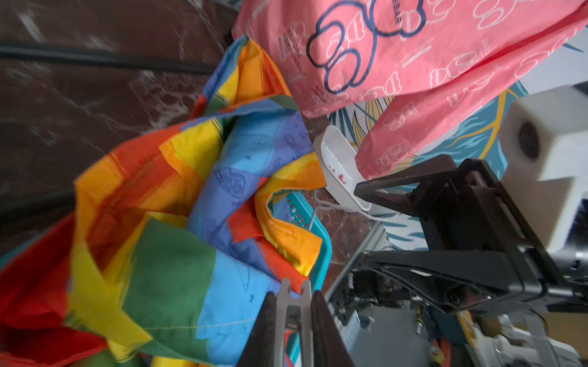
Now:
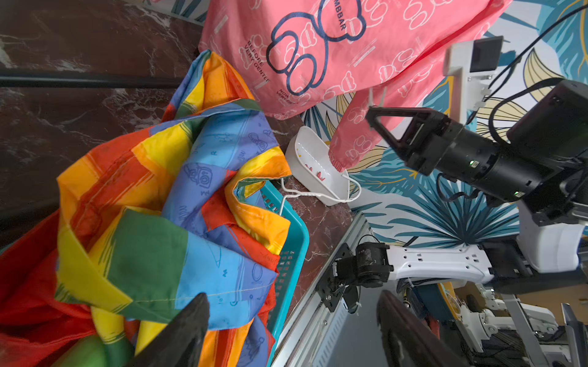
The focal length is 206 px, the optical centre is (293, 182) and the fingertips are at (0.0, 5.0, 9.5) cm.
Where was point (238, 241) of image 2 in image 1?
[266, 259]
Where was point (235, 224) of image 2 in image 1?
[263, 237]
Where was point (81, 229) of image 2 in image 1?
[99, 237]
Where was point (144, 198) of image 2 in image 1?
[168, 202]
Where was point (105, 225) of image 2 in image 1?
[125, 234]
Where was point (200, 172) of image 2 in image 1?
[233, 179]
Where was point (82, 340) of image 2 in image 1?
[92, 356]
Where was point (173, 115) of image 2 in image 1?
[204, 107]
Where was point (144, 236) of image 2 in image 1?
[167, 253]
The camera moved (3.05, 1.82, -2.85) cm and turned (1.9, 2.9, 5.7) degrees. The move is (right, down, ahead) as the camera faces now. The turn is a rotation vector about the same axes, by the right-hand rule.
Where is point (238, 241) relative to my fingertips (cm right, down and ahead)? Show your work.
Match in image 1: (266, 259)
Lens distortion: small
Corrected for the turn = (266, 259) rotated by (-1.9, -2.9, -5.7) degrees = (263, 270)
Parallax in y = 270 - 241 = 29 px
Pixels from centre = 270 - 182 = 88 px
Depth = (focal length * move down - pixels from centre * move ahead) / parallax = (206 * 1.82 - 88 * (-2.85)) / 29 = (374.92 - (-250.8)) / 29 = 625.72 / 29 = 21.6 cm
Right of the camera: about -5.7 cm
Down from the camera: about 5.8 cm
From the fingertips = (right, down, depth) - fingertips = (-5.7, 5.8, 21.6) - (0.0, 5.0, 9.5) = (-5.7, 0.8, 12.1) cm
If I closed now, would that point be between the fingertips? no
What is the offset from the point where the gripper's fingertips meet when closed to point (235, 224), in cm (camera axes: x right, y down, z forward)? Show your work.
Match in image 1: (263, 237)
Lens distortion: small
Corrected for the turn = (263, 237) rotated by (-1.9, -2.9, -5.7) degrees = (258, 248)
Parallax in y = 248 - 224 = 24 px
Pixels from centre = 248 - 182 = 66 px
Depth = (focal length * move down - pixels from centre * move ahead) / parallax = (206 * 1.82 - 66 * (-2.85)) / 24 = (374.92 - (-188.1)) / 24 = 563.02 / 24 = 23.5 cm
Right of the camera: about -6.6 cm
Down from the camera: about 4.5 cm
From the fingertips = (right, down, depth) - fingertips = (-6.6, 4.5, 23.5) - (0.0, 5.0, 9.5) = (-6.6, -0.5, 14.0) cm
If I closed now, would that point be between the fingertips? no
